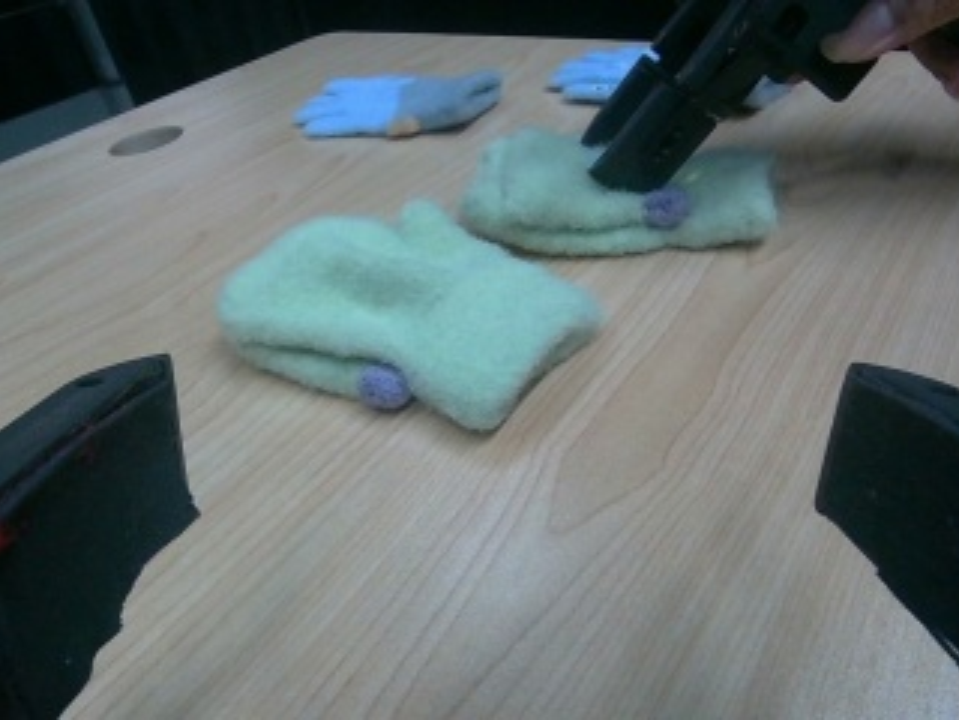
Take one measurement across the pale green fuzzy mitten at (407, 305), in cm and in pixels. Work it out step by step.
Actual size ~ 11.0 cm
Opposite edges: (252, 261), (572, 352)
Size in pixels = sqrt((572 - 252)**2 + (352 - 261)**2) = 333 px
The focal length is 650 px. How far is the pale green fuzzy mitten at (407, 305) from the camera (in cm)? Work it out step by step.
Depth = focal length * actual size / size in pixels = 650 * 11.0 / 333 = 21.5 cm
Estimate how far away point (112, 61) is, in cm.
159.5
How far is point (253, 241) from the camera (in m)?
0.29
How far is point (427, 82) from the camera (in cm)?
38.9
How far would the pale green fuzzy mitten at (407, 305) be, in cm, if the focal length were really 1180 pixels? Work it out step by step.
Depth = focal length * actual size / size in pixels = 1180 * 11.0 / 333 = 39.0 cm
